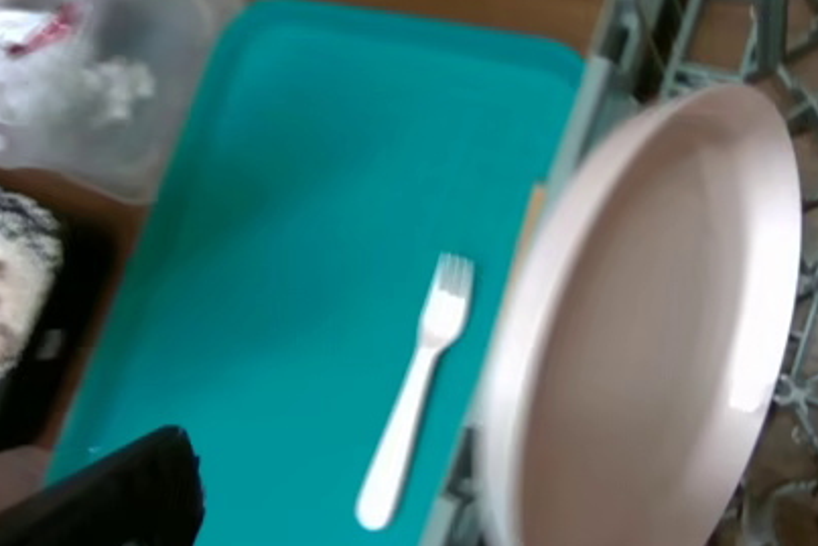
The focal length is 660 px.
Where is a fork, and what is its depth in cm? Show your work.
Position in the image: (445, 309)
Endpoints: (371, 528), (462, 259)
Span in pixels = sqrt((462 - 371)**2 + (528 - 259)**2) = 284 px
Actual span ~ 15.8 cm
Depth = focal length * actual span / span in pixels = 660 * 15.8 / 284 = 36.7 cm
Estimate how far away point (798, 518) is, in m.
0.293
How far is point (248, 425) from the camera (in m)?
0.416
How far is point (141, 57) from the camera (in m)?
0.487
